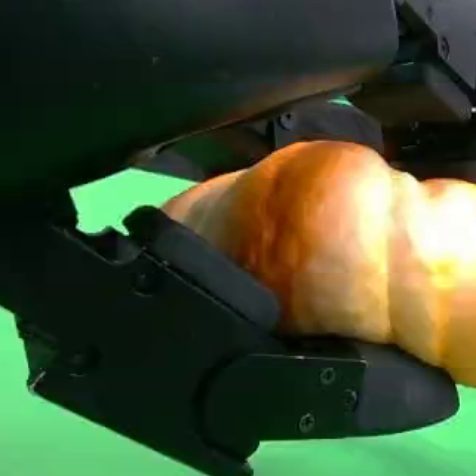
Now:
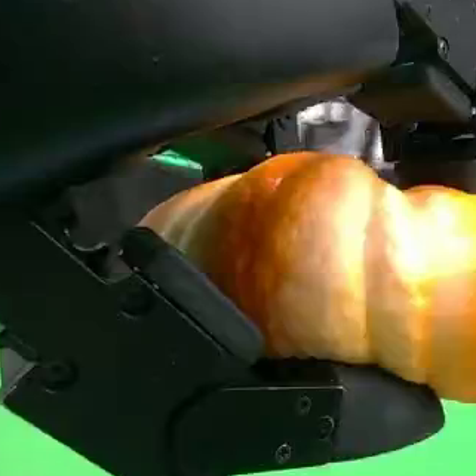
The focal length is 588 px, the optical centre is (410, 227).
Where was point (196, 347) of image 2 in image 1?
on the gripper
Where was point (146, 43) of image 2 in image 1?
on the gripper
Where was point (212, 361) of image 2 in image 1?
on the gripper
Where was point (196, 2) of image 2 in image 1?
on the gripper
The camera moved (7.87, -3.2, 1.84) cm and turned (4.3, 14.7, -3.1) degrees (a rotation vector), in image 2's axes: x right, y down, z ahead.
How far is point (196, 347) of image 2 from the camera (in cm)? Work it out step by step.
Same point in image 1: it moves with the camera, so can't triangulate
Depth by eye ~ 7.9 cm
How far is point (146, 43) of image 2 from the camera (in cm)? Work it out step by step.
Same point in image 1: it moves with the camera, so can't triangulate
Depth by eye ~ 6.1 cm
